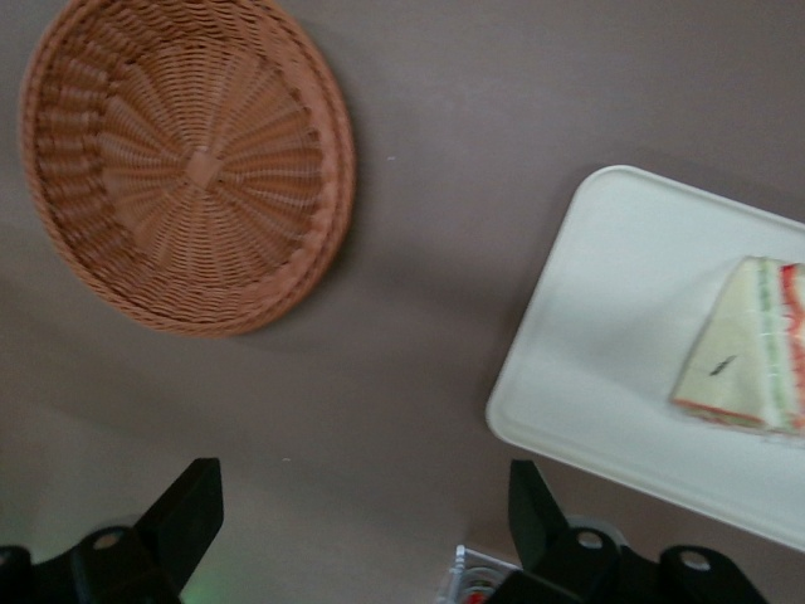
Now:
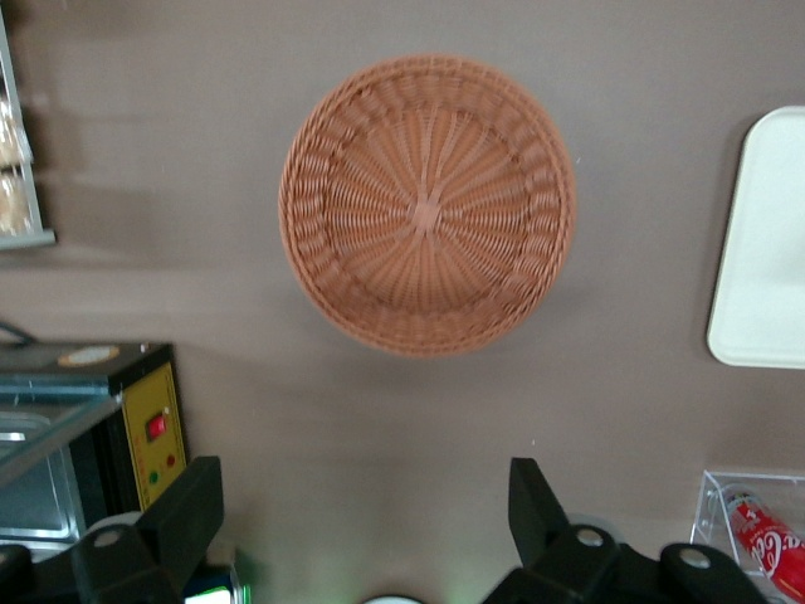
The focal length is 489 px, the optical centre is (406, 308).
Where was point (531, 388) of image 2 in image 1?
[292, 400]
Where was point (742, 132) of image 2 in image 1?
[578, 180]
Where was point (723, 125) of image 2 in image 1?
[560, 165]
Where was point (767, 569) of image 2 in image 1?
out of view
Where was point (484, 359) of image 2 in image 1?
[248, 353]
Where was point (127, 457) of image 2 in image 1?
out of view
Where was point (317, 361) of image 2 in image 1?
[73, 300]
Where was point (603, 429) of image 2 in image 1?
[361, 468]
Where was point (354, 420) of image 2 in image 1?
[102, 377]
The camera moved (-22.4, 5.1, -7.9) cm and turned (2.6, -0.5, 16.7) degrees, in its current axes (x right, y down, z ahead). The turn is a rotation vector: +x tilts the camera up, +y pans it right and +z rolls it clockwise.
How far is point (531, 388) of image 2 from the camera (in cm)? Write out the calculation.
Match in image 1: (292, 400)
Lens distortion: small
Without the rotation = (292, 400) rotated by (-2.6, 0.5, -16.7) degrees = (330, 451)
Parallax in x = 330 - 531 = -201 px
Pixels from centre = 330 - 406 = -76 px
Depth = (focal length * move right - pixels from centre * move ahead) / parallax = (489 * (-22.4) - (-76) * (-7.9)) / (-201) = (-10953.6 - 600.4) / (-201) = -11554 / (-201) = 57.5 cm
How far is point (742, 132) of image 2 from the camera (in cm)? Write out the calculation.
Match in image 1: (578, 180)
Lens distortion: small
Without the rotation = (578, 180) rotated by (-2.6, 0.5, -16.7) degrees = (540, 159)
Parallax in x = 540 - 742 = -202 px
Pixels from centre = 540 - 406 = 134 px
Depth = (focal length * move right - pixels from centre * move ahead) / parallax = (489 * (-22.4) - 134 * (-7.9)) / (-202) = (-10953.6 - (-1058.6)) / (-202) = -9895 / (-202) = 49.0 cm
